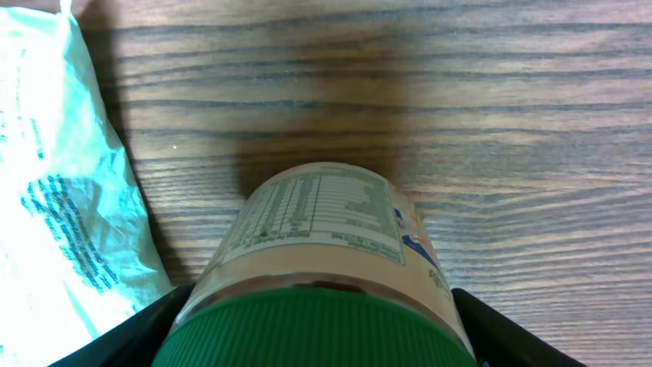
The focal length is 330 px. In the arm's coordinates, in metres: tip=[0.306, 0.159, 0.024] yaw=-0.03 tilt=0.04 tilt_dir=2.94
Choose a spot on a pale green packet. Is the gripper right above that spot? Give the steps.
Pale green packet: at (83, 274)
Spot straight below the gripper: (326, 241)
Gap right in the picture ≈ -0.073 m
Gap up in the picture ≈ 0.004 m
Picture right, in the arm's axes = (cos(yaw), sin(yaw)) = (cos(-0.03), sin(-0.03)) = (1.000, -0.030)
Picture up, in the arm's axes = (-sin(yaw), cos(yaw)) = (0.030, 1.000)
Move = gap right × picture right + gap up × picture up = -0.073 × (1.000, -0.030) + 0.004 × (0.030, 1.000) = (-0.073, 0.006) m
Target = tip + move = (0.306, 0.159) + (-0.073, 0.006) = (0.233, 0.165) m
Length of the move = √((-0.073)² + 0.006²) = 0.073 m
Lined up (within 0.02 m)? 0.073 ≥ 0.02, so no
